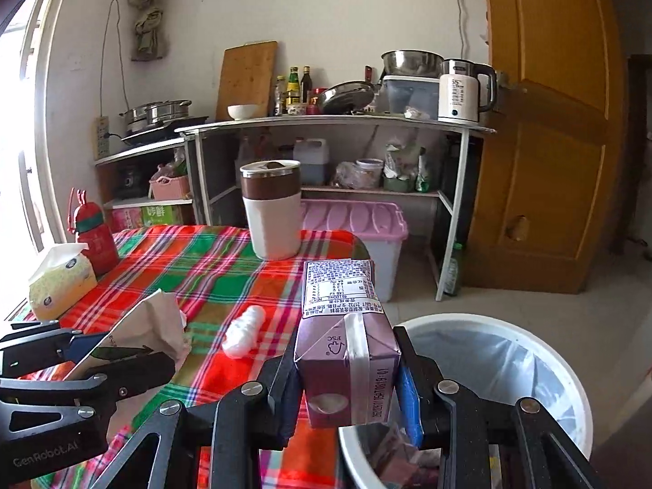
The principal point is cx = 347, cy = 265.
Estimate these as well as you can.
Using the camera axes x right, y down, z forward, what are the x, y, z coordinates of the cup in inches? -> (-3.8, -4.2, 13.5)
